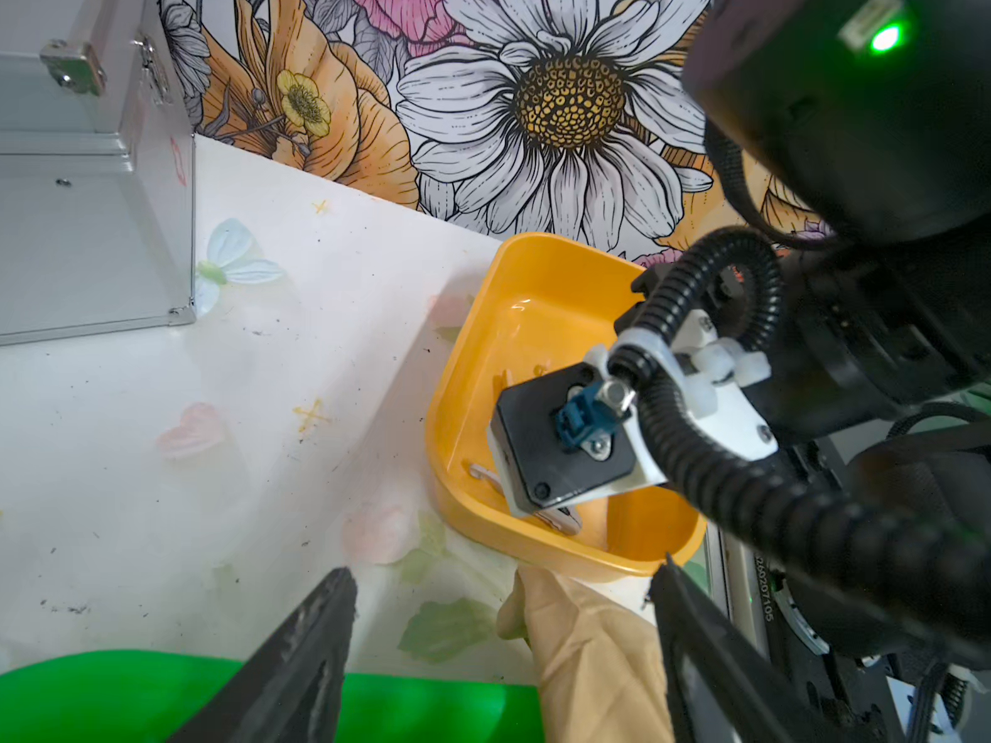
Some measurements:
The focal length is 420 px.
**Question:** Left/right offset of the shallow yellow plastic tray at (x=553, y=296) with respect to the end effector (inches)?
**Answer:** Close to 1.6 in right.

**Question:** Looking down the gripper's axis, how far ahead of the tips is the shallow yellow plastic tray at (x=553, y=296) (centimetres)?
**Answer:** Still 31.7 cm.

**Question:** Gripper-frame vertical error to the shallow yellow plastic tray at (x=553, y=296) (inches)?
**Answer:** You'd move 1.8 in down.

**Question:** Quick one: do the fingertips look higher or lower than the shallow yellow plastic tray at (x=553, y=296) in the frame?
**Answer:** The fingertips are lower in the frame.

